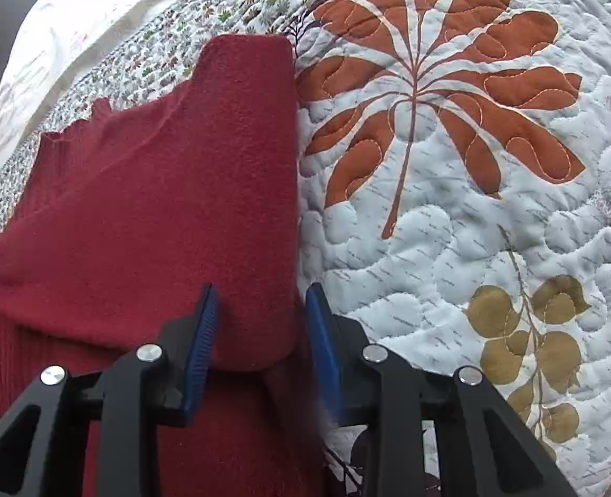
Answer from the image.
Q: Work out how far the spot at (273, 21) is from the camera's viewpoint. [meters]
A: 0.184 meters
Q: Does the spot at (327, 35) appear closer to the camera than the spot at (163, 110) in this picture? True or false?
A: True
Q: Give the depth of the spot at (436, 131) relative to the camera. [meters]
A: 0.119 meters
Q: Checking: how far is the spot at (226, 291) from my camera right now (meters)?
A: 0.137 meters
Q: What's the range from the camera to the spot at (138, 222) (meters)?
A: 0.182 meters
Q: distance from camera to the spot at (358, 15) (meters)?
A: 0.141 meters
